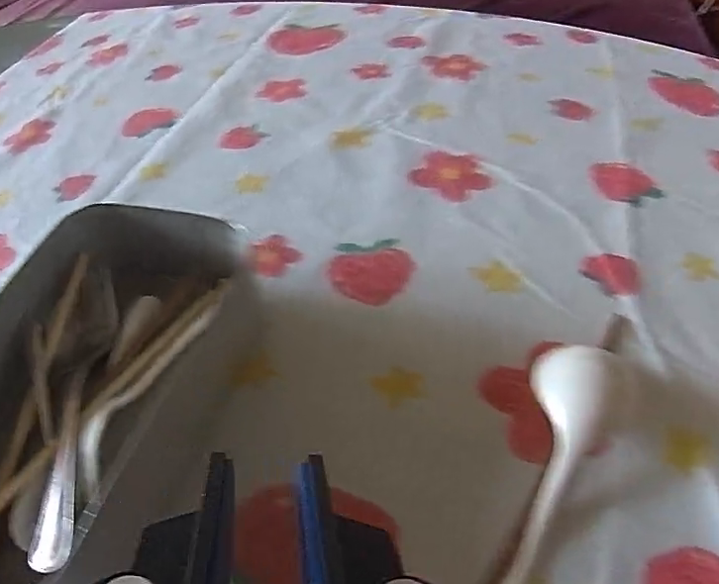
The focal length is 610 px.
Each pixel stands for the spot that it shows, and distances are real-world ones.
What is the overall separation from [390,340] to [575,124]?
0.871 ft

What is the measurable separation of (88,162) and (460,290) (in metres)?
0.317

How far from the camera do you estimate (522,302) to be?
32.8cm

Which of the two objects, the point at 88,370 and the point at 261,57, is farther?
the point at 261,57

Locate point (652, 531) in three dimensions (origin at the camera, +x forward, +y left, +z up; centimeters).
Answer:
(23.3, -13.3, -10.1)

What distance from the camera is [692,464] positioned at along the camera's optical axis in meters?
0.253

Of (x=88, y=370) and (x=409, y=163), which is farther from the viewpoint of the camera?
(x=409, y=163)

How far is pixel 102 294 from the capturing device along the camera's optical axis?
325 millimetres

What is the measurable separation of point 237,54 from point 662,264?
17.32 inches

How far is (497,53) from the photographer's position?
546 millimetres

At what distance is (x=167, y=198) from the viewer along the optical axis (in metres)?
0.411

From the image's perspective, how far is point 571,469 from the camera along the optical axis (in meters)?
0.257

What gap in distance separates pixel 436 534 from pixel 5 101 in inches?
24.54

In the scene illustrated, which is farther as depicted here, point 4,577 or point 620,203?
point 620,203

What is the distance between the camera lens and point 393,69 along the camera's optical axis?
52.5 cm

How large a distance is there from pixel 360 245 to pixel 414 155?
101 millimetres

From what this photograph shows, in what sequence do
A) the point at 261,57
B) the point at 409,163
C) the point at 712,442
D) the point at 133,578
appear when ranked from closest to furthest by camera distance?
the point at 133,578
the point at 712,442
the point at 409,163
the point at 261,57

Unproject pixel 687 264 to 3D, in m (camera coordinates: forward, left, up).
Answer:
(0.344, -0.207, 0.019)

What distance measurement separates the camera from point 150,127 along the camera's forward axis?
19.12 inches

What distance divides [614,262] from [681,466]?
0.444 feet

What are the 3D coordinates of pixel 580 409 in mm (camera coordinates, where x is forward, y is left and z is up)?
(253, -99, -50)

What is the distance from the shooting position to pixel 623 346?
11.93 inches

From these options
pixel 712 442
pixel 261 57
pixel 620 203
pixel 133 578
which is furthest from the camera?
pixel 261 57
